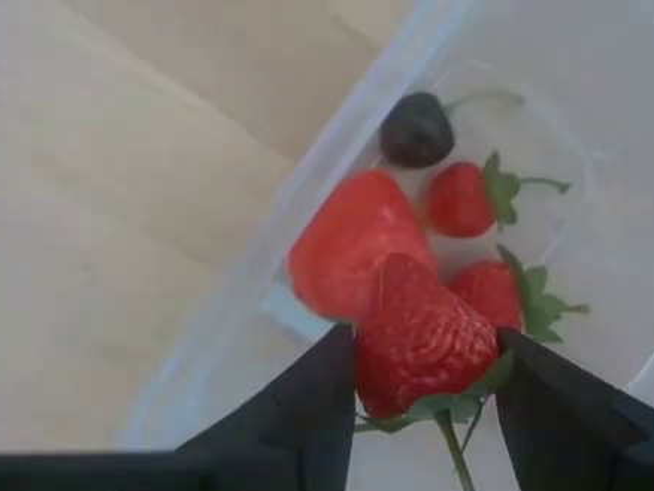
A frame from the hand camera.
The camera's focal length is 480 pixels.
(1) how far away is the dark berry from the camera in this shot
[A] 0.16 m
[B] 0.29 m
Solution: A
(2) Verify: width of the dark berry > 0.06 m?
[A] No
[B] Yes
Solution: A
